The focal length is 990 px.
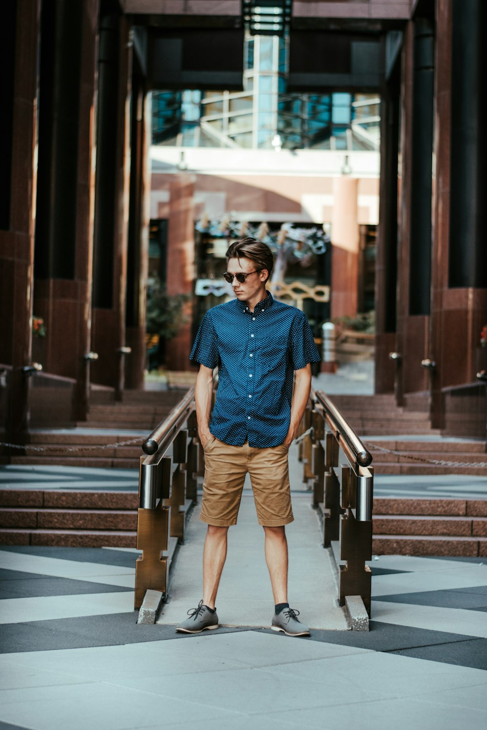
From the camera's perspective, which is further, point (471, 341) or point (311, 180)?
point (311, 180)

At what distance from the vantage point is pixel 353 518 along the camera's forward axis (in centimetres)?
555

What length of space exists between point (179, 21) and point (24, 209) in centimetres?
998

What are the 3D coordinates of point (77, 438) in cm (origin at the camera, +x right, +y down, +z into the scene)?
(-204, 90, 1218)

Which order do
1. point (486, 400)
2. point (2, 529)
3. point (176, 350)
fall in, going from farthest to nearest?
point (176, 350), point (486, 400), point (2, 529)

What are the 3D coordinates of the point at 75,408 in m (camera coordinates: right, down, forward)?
(-2.50, 0.65, 14.76)

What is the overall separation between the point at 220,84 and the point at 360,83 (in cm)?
320

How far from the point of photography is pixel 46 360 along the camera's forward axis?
15001 millimetres

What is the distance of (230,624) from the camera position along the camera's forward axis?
16.3 ft

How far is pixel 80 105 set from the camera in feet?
50.5

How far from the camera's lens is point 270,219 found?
4318 centimetres

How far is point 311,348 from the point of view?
4.92 metres

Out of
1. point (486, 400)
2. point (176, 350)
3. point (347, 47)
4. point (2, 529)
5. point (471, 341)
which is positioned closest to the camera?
point (2, 529)

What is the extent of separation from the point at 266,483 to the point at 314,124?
4229 cm

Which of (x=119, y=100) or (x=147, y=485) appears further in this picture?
(x=119, y=100)

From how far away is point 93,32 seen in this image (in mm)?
15873

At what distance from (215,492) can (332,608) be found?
41.4 inches

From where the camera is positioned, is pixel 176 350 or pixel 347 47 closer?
pixel 347 47

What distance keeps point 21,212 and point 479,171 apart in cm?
673

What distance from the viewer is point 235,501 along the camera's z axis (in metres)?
4.89

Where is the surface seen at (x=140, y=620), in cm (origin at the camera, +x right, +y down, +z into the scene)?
(-51, 126, 491)

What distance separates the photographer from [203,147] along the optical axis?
1771 inches

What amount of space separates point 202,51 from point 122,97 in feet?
10.6
